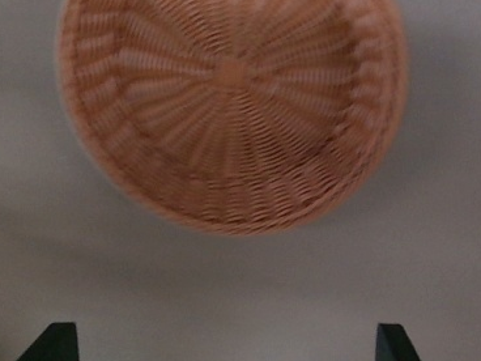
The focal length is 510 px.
Question: In the gripper frame, how far must I translate up or down so I'm aligned with the basket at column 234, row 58?
A: down 10.2cm B: up 10.2cm
Answer: B

Question: Ignoring left-right and up-down, how far ahead of the fingers along the gripper's axis is the basket?
A: 8.7cm B: 31.5cm C: 4.5cm D: 16.5cm
Answer: B

